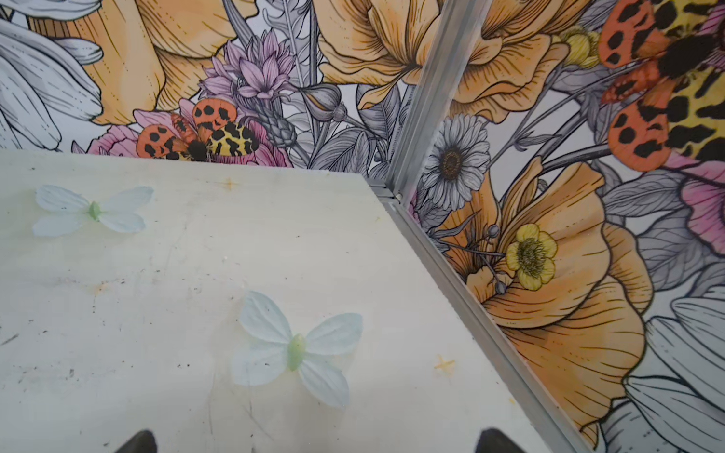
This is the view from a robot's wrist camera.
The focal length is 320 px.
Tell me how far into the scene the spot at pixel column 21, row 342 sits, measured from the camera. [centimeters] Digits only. 17.5
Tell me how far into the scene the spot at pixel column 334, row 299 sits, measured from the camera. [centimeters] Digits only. 29.0
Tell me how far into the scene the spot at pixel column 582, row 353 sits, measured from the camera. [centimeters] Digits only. 32.2
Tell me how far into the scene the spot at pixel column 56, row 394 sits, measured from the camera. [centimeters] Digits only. 16.0
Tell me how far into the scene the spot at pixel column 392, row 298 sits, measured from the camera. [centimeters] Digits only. 31.4
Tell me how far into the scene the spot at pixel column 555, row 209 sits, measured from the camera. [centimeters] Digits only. 35.4
